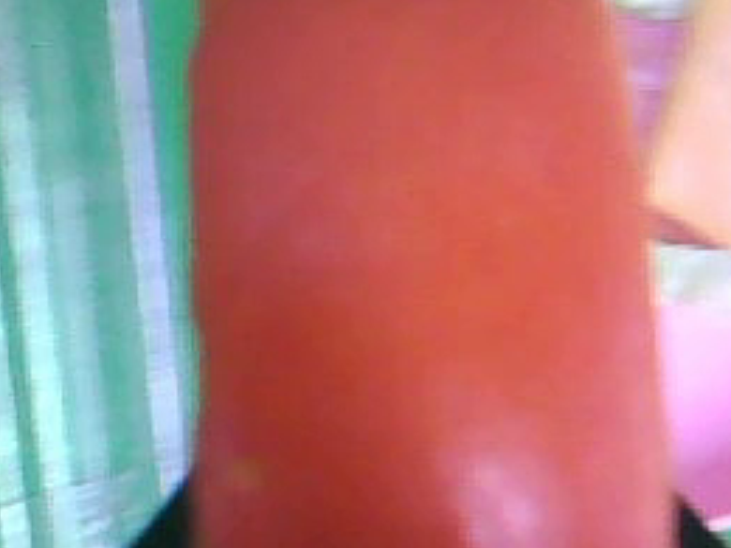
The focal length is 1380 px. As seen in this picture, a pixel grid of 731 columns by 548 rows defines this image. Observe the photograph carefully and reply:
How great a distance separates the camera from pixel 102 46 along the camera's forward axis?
1.051 ft

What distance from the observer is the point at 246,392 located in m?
0.062

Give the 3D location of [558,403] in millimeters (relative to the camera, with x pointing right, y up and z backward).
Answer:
(8, -5, -60)

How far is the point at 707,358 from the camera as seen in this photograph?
38.0 cm

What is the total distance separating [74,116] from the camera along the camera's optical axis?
32.0 cm

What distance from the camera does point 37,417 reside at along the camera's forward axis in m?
0.328

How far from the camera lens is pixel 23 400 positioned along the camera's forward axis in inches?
12.83

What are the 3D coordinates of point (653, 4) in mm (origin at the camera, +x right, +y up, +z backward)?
(68, 63, -321)

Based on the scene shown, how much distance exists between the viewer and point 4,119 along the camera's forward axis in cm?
31.2

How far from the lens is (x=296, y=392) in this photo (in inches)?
2.37

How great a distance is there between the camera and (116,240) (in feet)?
1.081
